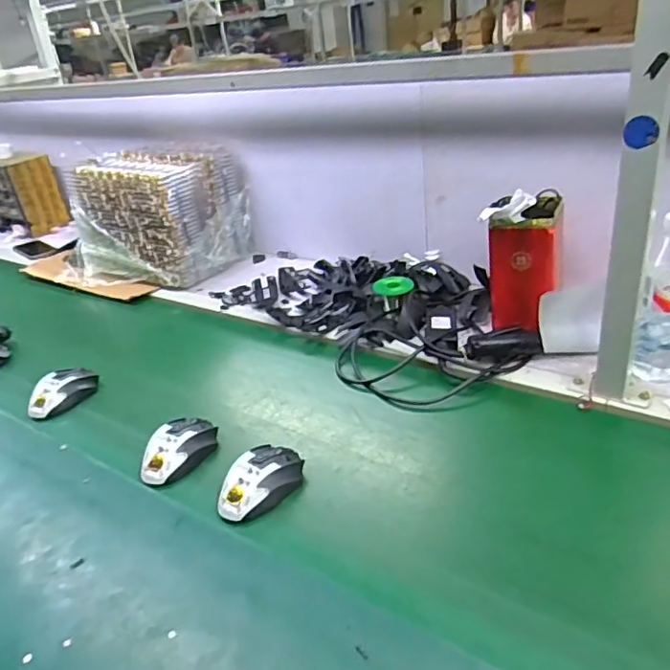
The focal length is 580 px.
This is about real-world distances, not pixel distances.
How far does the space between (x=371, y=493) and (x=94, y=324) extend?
754 millimetres

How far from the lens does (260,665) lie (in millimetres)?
501

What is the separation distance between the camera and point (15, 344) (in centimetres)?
109.9

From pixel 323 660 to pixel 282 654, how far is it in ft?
0.123

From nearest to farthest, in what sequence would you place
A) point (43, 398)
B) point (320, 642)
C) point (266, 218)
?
point (320, 642)
point (43, 398)
point (266, 218)

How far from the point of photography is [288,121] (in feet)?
4.043

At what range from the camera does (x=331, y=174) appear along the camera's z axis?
3.947 feet

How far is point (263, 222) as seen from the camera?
4.428 feet

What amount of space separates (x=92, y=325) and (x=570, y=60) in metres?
0.965

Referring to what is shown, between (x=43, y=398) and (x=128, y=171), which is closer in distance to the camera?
(x=43, y=398)

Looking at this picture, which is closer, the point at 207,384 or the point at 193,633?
the point at 193,633

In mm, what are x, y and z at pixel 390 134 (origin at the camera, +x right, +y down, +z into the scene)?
(103, -370, 1075)

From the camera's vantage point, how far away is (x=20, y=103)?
170.3cm

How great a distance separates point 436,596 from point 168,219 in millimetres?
878

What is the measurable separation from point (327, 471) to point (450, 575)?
0.204m

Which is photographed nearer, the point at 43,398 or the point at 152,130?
the point at 43,398

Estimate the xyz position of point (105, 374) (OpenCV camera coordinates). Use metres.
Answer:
(-0.400, 0.069, 1.016)

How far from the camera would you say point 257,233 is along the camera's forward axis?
4.466 ft

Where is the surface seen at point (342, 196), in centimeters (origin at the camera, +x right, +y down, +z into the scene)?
(1.5, -28.7, 120.9)

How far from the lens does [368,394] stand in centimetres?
84.4

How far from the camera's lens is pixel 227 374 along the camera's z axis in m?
0.951

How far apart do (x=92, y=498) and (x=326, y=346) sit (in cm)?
44.4

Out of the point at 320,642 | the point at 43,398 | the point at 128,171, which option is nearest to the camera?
the point at 320,642
